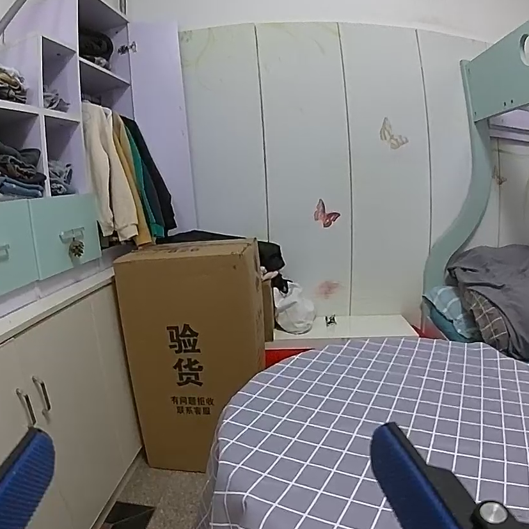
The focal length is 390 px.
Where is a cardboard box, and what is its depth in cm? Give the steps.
Pixel: (191, 306)
Endpoints: (128, 366), (263, 346)
Span in the image = √((263 - 128)² + (366 - 346)²) = 136 px
Real span ≈ 46.9 cm
Depth = focal length · real span / span in the image = 390 · 46.9 / 136 = 134.5 cm
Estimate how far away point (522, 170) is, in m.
1.40
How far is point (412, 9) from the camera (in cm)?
129.1
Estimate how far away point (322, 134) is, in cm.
161.5
